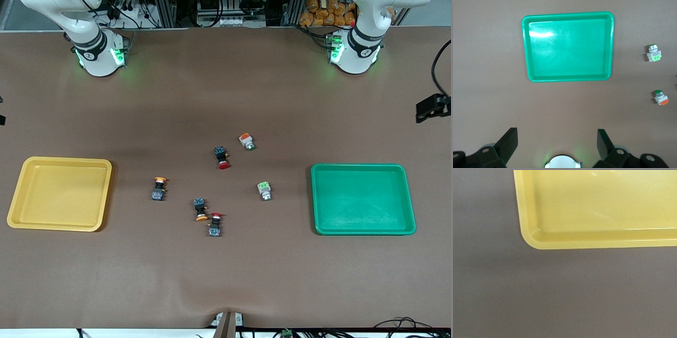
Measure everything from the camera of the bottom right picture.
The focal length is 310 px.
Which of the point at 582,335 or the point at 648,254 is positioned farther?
the point at 582,335

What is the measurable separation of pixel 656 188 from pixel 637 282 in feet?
0.593

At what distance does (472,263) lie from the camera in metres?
0.613

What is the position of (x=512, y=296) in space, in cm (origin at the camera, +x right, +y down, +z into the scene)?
(-10.5, 8.5, 62.5)

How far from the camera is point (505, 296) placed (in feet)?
2.059

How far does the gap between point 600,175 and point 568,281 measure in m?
0.213

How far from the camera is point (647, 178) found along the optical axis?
50.8cm

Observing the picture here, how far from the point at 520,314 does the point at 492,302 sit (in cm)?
6.5

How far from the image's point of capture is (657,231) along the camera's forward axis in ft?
1.751

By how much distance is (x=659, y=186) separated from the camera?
511 mm

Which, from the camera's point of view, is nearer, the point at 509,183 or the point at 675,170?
the point at 675,170

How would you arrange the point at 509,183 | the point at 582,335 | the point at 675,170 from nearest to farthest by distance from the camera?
the point at 675,170, the point at 509,183, the point at 582,335

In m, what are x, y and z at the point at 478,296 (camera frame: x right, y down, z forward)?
(-0.176, 0.087, 0.636)

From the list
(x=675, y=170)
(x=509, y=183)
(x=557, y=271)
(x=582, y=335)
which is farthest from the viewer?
(x=582, y=335)

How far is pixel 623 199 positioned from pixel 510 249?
0.232m

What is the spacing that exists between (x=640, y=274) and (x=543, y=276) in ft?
0.612

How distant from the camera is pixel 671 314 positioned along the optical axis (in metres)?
0.590

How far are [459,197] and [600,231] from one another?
265 mm

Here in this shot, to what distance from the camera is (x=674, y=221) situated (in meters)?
0.529

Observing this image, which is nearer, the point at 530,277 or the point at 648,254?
the point at 648,254

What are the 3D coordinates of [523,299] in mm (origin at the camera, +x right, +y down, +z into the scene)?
(-83, 93, 625)

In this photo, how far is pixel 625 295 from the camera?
23.20 inches

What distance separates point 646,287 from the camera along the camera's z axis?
1.895 ft
